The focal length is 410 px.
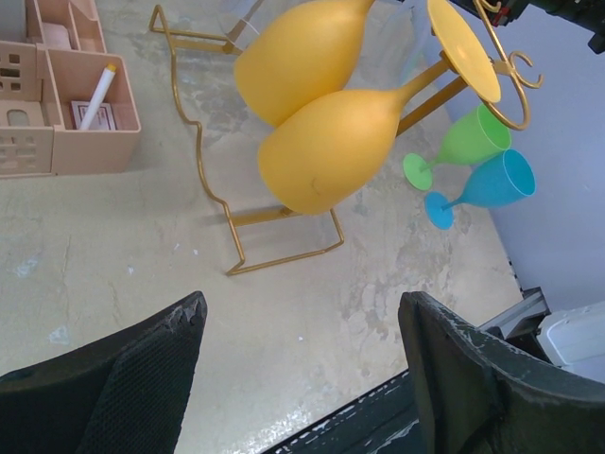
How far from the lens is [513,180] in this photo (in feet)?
2.030

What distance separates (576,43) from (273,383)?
0.767 meters

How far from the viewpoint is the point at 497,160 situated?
59.9cm

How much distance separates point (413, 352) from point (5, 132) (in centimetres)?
36.3

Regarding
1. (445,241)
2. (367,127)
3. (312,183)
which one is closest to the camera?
(367,127)

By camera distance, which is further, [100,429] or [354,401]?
[354,401]

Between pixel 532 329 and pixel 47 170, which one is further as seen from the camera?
pixel 532 329

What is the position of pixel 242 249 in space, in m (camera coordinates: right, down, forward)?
(-0.072, 0.027, 0.505)

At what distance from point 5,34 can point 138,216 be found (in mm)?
192

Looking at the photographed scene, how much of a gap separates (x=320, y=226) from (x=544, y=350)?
34.7 centimetres

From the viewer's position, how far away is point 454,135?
634 mm

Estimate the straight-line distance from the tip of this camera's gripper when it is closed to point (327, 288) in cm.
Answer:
40.8

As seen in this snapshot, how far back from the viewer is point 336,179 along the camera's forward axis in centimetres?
29.2

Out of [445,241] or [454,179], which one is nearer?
[445,241]

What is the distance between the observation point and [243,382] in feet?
1.481

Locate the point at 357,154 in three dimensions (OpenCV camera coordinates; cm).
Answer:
(3.9, -5.0, 28.1)

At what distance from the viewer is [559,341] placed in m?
0.502

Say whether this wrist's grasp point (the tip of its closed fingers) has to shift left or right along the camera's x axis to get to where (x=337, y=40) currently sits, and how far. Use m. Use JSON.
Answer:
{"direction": "right", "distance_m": 0.022}

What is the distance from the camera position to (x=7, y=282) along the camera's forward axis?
37.5 centimetres

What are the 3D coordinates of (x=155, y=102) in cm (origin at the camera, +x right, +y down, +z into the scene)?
(-17.8, -15.2, 51.0)

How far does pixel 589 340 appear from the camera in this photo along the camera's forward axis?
472 mm

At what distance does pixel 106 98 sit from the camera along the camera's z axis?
0.450 meters

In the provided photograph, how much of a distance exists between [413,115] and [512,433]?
29.6 centimetres

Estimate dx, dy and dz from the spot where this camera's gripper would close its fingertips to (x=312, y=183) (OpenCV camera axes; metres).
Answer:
(0.004, -0.059, 0.152)

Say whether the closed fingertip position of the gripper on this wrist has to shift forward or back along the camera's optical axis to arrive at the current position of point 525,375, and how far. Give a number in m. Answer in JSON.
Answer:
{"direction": "back", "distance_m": 0.076}

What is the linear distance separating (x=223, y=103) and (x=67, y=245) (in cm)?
27.0

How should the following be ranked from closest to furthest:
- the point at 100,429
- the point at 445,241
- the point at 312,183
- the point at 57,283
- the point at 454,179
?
the point at 100,429, the point at 312,183, the point at 57,283, the point at 445,241, the point at 454,179
